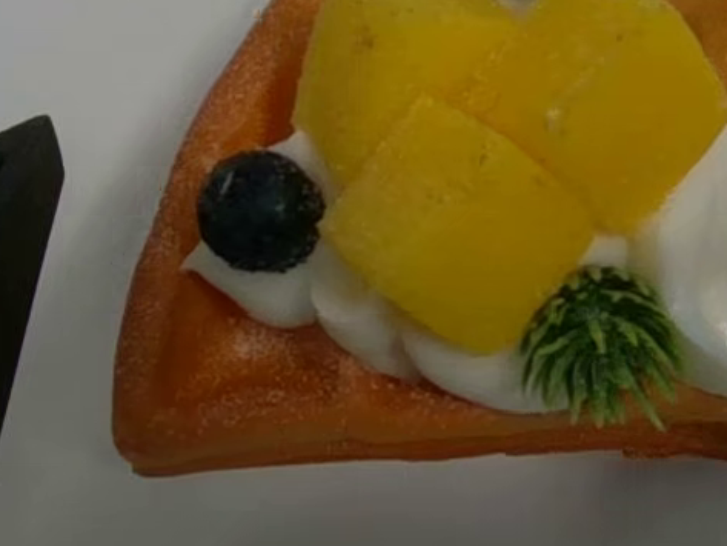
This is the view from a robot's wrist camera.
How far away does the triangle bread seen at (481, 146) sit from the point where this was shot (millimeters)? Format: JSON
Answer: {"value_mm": 90}
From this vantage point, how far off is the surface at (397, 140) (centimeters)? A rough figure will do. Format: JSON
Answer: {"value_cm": 9}
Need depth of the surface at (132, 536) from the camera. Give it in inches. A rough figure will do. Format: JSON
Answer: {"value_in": 6}
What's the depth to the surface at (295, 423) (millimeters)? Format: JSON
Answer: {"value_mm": 114}
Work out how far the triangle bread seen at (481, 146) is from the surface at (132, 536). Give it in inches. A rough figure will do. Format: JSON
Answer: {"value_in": 4}
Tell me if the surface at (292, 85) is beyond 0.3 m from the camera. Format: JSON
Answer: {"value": false}
